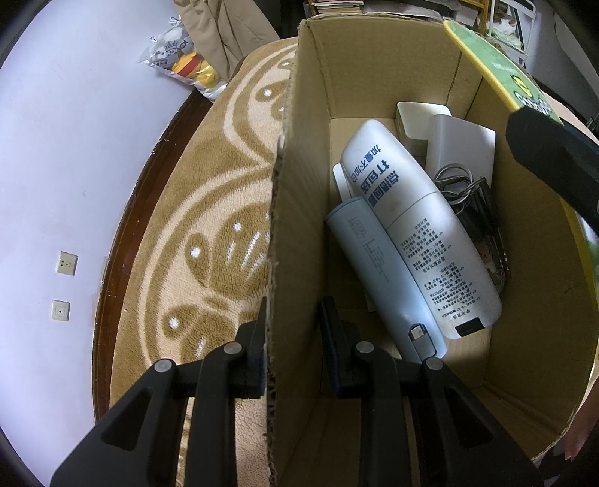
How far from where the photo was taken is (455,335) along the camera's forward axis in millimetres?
99

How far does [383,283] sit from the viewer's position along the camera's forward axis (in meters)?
0.12

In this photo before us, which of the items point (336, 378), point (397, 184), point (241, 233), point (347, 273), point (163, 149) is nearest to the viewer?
point (336, 378)

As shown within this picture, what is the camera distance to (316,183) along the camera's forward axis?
4.65 inches

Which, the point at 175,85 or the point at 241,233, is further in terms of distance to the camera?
the point at 175,85

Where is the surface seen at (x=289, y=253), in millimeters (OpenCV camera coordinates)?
(-2, 3, 75)

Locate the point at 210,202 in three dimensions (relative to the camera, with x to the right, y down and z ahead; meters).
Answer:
(-0.089, -0.044, 0.225)

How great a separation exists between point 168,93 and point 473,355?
1.21 m

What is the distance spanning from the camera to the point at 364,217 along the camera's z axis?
4.90 inches

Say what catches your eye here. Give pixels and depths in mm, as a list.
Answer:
- cardboard box (374, 67): 127 mm
- pale blue power bank (378, 277): 118 mm
- white bottle (419, 232): 107 mm
- silver-grey slab (460, 146): 112 mm
- white block (419, 116): 148 mm

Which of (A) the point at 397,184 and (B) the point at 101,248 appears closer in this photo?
(A) the point at 397,184

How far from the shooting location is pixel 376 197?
0.408 ft

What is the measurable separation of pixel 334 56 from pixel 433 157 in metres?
0.10

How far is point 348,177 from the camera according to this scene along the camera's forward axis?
14.7 cm

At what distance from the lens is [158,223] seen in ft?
0.80

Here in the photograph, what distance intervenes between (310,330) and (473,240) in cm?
11.1

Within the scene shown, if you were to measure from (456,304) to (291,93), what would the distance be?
126 millimetres

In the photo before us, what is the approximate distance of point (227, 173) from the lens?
22.9 centimetres
